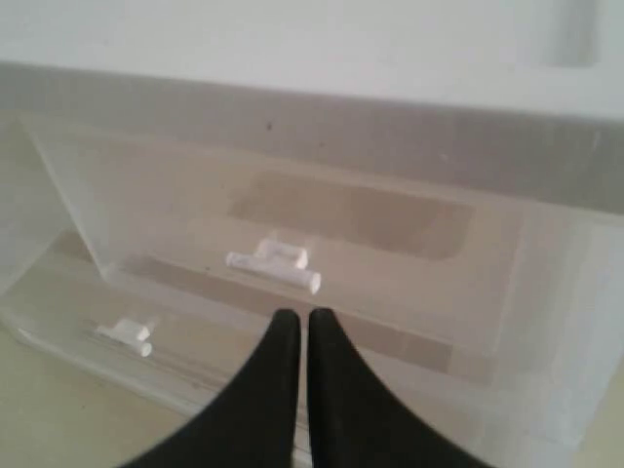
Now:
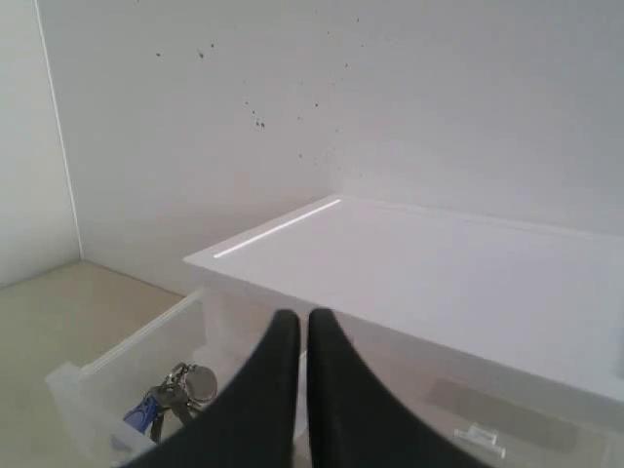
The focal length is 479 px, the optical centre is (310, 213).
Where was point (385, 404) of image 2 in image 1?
on the gripper
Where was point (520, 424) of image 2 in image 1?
[357, 221]
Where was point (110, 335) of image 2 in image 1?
out of view
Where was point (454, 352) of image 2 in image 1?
[178, 84]
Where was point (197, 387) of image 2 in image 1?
out of view
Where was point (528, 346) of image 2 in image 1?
[356, 48]
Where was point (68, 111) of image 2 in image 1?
out of view
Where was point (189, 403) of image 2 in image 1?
out of view
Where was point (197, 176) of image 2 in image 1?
out of view
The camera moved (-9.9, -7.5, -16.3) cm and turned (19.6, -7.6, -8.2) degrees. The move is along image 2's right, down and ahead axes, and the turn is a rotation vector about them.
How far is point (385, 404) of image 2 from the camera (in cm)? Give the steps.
Same point in image 1: it moves with the camera, so can't triangulate
Depth ~ 7.7 cm
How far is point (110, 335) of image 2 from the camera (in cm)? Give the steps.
Same point in image 1: out of view, so can't triangulate
Depth ~ 75.8 cm
